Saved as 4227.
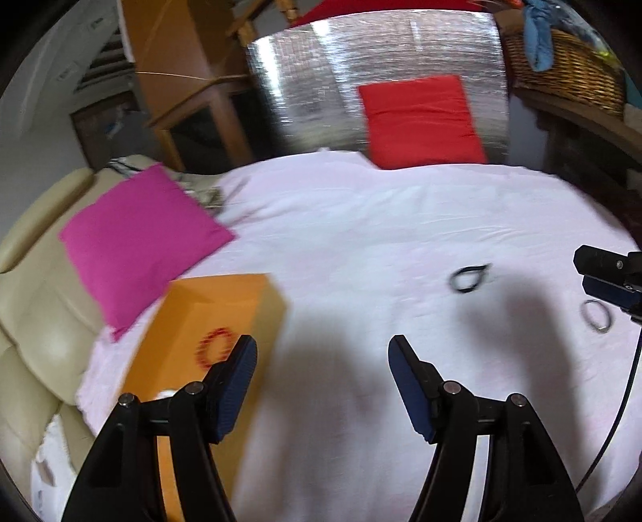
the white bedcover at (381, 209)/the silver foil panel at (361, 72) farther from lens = silver foil panel
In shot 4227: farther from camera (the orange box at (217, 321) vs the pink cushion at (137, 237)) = pink cushion
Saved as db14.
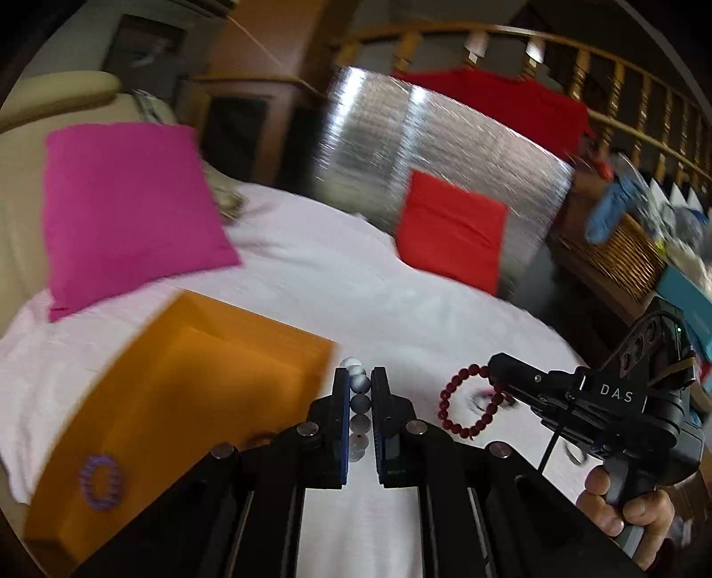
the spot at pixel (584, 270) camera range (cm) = 68
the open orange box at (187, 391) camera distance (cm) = 24
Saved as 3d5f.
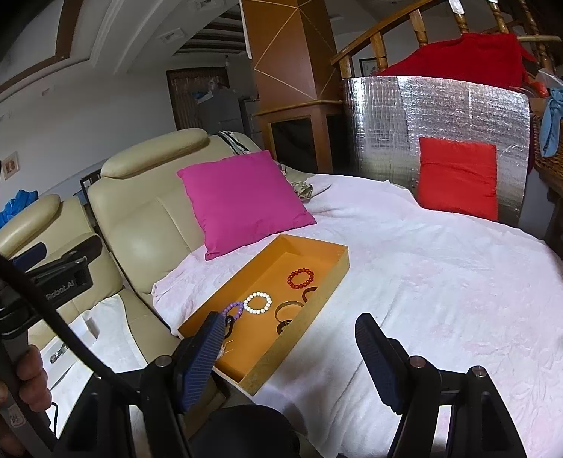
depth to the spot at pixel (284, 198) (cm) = 80
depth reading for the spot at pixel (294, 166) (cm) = 129
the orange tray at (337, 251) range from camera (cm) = 52
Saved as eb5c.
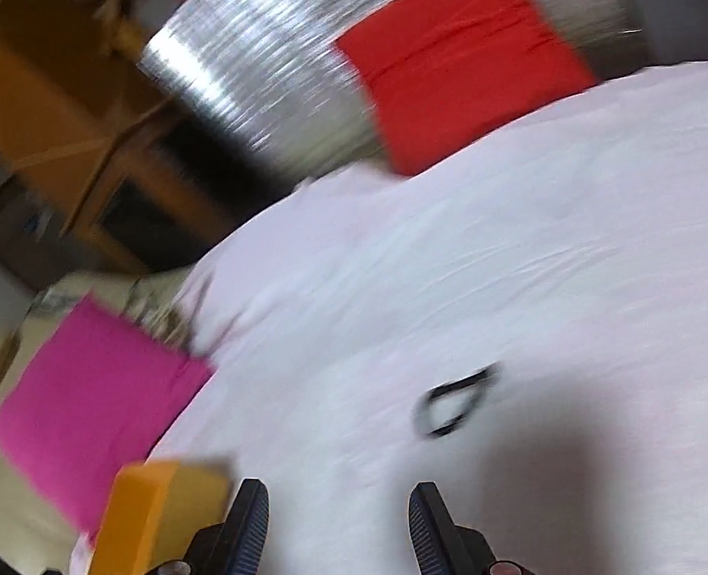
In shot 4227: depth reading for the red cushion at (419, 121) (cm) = 65
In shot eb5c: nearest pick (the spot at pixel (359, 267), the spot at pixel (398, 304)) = spot at pixel (398, 304)
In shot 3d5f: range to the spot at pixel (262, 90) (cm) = 115
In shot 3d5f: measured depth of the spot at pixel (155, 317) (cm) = 56
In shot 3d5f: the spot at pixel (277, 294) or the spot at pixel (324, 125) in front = spot at pixel (277, 294)
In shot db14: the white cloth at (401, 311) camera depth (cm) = 51
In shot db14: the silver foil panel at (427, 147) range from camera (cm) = 86
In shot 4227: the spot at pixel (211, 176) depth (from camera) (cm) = 83
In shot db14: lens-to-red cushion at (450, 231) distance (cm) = 85
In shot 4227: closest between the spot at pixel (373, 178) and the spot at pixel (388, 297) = spot at pixel (388, 297)
